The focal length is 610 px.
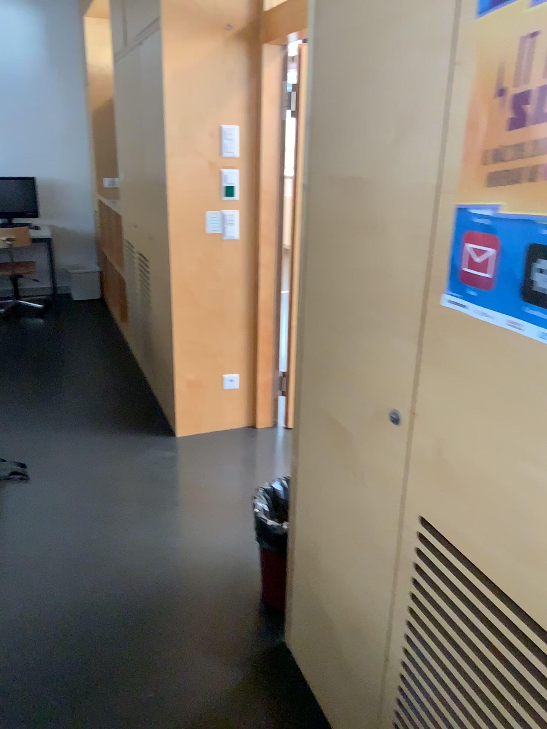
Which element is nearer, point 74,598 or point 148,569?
point 74,598

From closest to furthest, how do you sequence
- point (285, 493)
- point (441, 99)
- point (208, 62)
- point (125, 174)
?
point (441, 99), point (285, 493), point (208, 62), point (125, 174)

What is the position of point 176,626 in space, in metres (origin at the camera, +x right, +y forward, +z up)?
(-0.33, 2.06, -0.92)

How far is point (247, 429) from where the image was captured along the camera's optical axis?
3.55 metres

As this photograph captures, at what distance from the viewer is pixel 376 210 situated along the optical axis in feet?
4.03

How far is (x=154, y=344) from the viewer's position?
365 cm

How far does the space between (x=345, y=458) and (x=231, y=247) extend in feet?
6.38

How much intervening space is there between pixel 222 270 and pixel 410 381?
2174 millimetres

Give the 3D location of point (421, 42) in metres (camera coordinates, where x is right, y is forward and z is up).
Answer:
(0.26, 1.04, 0.54)

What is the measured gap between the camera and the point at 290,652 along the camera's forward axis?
6.40ft

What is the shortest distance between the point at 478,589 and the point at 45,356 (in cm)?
409

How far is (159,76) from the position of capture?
2.85m

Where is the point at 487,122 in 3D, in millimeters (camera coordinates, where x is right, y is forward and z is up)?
(321, 907, 350)

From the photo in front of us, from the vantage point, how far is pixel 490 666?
1036mm

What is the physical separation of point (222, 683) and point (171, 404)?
176cm

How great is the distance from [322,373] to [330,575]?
1.80ft

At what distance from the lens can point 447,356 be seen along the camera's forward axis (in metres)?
1.06

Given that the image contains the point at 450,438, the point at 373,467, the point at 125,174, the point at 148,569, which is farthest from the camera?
the point at 125,174

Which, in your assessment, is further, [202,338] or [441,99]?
[202,338]

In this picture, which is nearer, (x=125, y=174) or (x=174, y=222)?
(x=174, y=222)

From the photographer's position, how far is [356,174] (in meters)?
1.29

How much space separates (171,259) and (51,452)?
1193 millimetres

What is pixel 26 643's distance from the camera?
1976 mm
